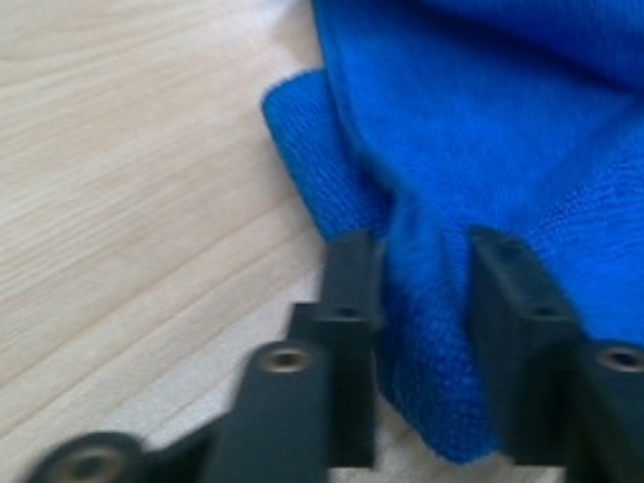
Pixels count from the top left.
- Estimate depth: the surface at (215,231). Report lengths in millimeters. No need to be exact.
= 145
- Is the surface at (375,226) nearer to the camera than the surface at (332,347), or the other way round?
= surface at (332,347)
- the surface at (228,456) further from lens than the surface at (301,221)
= No
- Give me the depth of the surface at (450,390). Report lengths in millimeters. No need to be exact.
= 88
- Estimate depth: the surface at (498,107). Report lengths in millimeters. No need to be exact.
= 152
